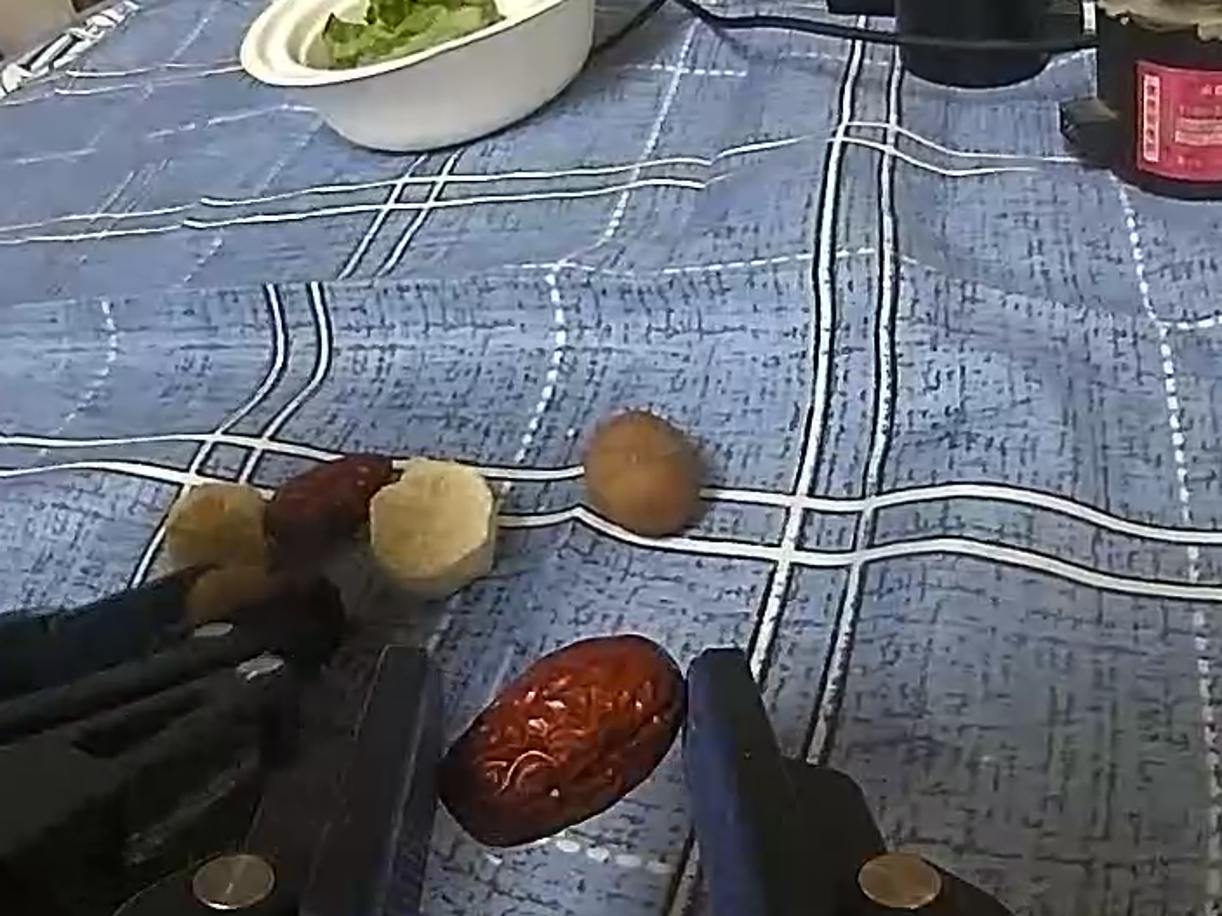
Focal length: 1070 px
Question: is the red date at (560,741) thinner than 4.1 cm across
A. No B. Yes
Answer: B

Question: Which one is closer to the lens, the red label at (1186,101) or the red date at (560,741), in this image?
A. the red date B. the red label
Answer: A

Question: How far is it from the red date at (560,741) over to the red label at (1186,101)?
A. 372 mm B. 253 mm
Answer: B

